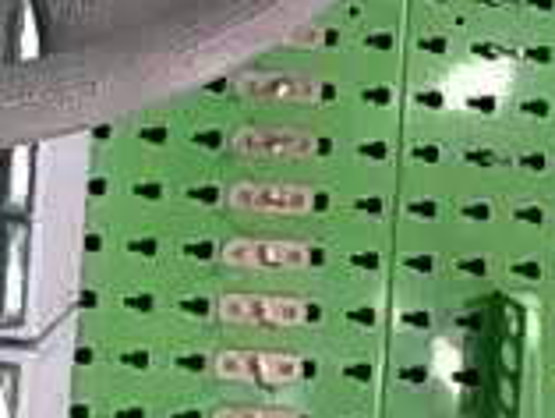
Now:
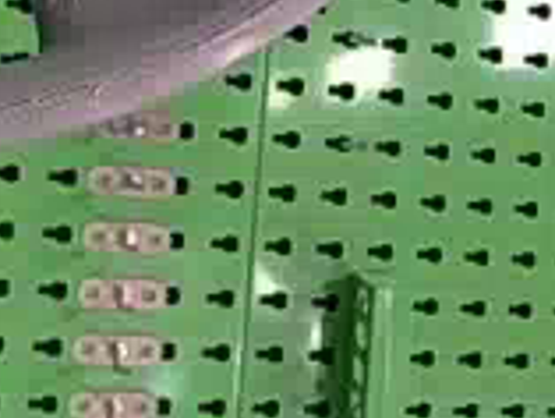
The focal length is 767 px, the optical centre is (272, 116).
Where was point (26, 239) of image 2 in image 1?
[167, 254]
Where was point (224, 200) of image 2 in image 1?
[363, 215]
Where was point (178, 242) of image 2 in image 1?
[317, 259]
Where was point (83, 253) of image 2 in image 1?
[222, 269]
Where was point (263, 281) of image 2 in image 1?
[404, 299]
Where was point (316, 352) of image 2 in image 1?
[459, 373]
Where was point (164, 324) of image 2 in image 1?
[304, 341]
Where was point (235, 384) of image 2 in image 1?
[376, 404]
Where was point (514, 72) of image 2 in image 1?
out of view
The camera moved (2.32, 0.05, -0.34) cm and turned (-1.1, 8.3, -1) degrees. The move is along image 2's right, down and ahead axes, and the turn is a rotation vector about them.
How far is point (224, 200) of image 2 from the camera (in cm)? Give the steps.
In image 1: (363, 215)
Lens distortion: small
Corrected for the turn = (363, 215) rotated by (1.1, -8.3, 1) degrees = (250, 200)
Disparity in x = 250 - 224 = 26 px
Pixels from centre = 250 - 272 = -22 px
Depth = (focal length × move right - pixels from centre × move ahead) / disparity = (767 × 2.32 - (-22) × (-0.34)) / 26 = (1779.44 - 7.48) / 26 = 1771.96 / 26 = 68.2 cm
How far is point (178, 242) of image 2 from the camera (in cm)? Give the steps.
In image 1: (317, 259)
Lens distortion: small
Corrected for the turn = (317, 259) rotated by (1.1, -8.3, 1) degrees = (203, 244)
Disparity in x = 203 - 178 = 25 px
Pixels from centre = 203 - 272 = -69 px
Depth = (focal length × move right - pixels from centre × move ahead) / disparity = (767 × 2.32 - (-69) × (-0.34)) / 25 = (1779.44 - 23.46) / 25 = 1755.98 / 25 = 70.2 cm
